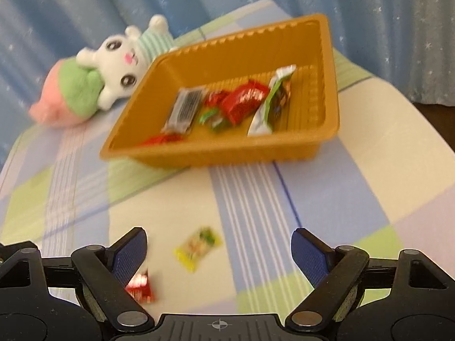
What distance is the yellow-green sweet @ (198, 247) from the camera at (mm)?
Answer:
Maybe 286 millimetres.
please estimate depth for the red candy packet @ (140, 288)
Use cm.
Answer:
27.1 centimetres or so.
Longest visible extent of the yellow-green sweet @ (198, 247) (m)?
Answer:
0.048 metres end to end.
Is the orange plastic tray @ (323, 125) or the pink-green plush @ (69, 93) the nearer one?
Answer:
That would be the orange plastic tray.
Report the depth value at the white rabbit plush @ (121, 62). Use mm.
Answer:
That's 495 millimetres.
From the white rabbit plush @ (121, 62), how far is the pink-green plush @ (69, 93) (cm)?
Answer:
It's about 11.4 centimetres.
